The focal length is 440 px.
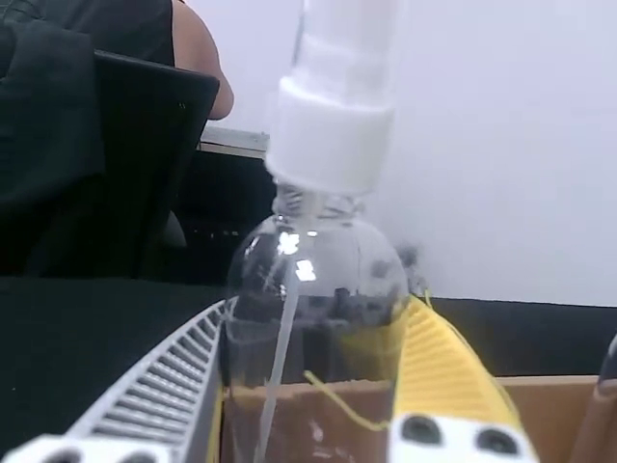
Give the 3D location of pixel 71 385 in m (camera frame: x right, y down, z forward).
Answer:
(-0.108, 0.077, 0.210)

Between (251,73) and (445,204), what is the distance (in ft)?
2.796

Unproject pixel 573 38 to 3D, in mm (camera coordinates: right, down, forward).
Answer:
(464, -314, 737)

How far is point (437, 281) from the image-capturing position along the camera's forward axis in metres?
1.058

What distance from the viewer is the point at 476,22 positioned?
3.131ft

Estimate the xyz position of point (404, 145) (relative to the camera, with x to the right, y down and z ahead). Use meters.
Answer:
(0.290, -0.216, 1.189)

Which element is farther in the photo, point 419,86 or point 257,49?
point 257,49

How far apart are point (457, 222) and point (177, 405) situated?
3.227ft

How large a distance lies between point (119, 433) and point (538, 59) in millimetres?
929

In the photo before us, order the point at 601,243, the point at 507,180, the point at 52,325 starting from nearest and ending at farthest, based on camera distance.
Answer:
the point at 52,325 < the point at 601,243 < the point at 507,180

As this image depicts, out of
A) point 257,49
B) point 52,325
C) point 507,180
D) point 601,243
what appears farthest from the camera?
point 257,49

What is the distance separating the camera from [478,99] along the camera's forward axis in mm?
942

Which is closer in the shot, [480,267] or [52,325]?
[52,325]

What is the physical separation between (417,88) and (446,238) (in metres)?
0.408

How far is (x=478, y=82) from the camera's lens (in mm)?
944

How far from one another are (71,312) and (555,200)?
2.520 feet

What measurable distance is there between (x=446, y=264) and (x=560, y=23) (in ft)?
1.723

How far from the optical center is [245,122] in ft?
5.150

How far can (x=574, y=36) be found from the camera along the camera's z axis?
29.04 inches

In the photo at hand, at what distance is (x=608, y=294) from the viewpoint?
67.0cm

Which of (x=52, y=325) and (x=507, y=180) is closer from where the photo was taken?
(x=52, y=325)

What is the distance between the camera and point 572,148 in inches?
28.91

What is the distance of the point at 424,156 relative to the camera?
1110mm
